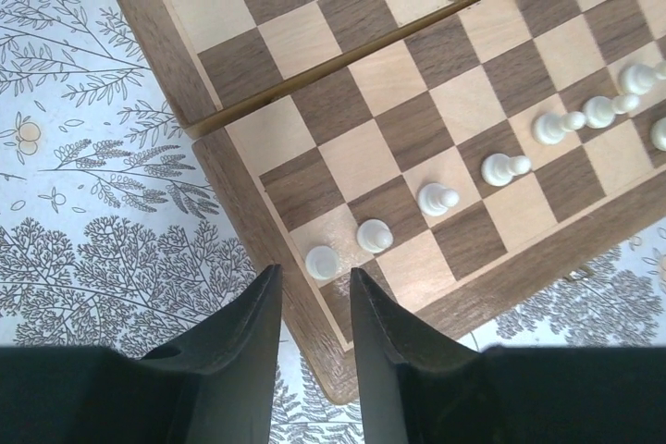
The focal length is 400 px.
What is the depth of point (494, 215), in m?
0.197
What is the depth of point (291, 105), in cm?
18.6
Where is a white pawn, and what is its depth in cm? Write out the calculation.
Location: (502, 166)
Edges: (481, 170), (529, 170)
Size in the image = 529 - 481 = 48 px
Real size ≈ 2.3 cm
Distance = focal length * real size / size in the image = 400 * 2.3 / 48 = 19.2 cm
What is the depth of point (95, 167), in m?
0.202
